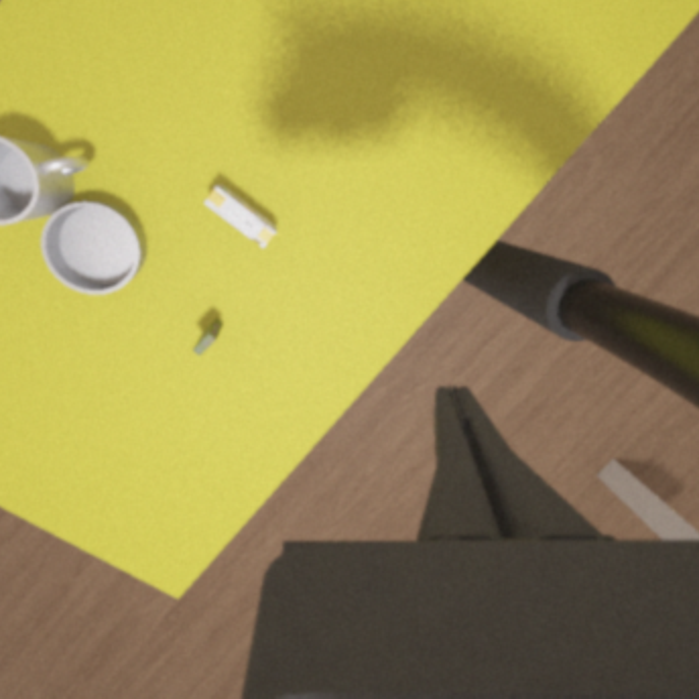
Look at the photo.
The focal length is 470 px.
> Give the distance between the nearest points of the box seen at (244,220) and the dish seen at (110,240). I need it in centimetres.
7.5
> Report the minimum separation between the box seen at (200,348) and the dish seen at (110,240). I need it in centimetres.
9.1
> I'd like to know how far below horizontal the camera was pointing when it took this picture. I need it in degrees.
68
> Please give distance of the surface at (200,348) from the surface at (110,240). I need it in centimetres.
14.4
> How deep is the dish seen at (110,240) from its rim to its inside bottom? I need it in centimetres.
2.7
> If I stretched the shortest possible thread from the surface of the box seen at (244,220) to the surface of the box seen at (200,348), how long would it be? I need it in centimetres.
10.1
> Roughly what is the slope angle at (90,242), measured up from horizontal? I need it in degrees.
0
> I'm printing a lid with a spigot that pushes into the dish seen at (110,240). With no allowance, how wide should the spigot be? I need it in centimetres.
8.2
